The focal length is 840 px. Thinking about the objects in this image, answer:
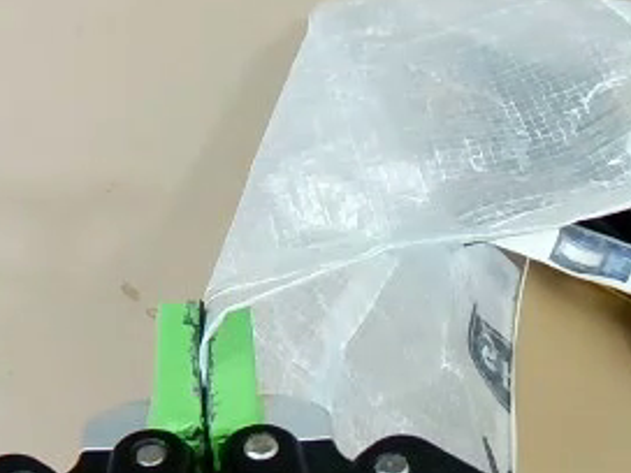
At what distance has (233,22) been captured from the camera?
36.8 cm

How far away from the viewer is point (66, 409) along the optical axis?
1.249ft

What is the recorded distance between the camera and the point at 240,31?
0.369 metres

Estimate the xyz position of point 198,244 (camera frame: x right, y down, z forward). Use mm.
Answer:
(-53, 4, 379)

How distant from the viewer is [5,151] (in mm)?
369

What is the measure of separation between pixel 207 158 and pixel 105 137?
0.048 meters

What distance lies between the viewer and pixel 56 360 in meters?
0.379

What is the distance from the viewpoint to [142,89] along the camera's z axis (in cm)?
37.0

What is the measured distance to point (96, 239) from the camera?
0.375 meters

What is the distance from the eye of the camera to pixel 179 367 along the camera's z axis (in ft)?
0.464

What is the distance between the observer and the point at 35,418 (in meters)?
0.381

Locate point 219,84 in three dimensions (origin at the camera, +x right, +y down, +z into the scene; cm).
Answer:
(-4.3, -6.8, 37.1)

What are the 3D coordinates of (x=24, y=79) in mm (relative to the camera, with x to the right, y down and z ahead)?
(-135, -71, 366)
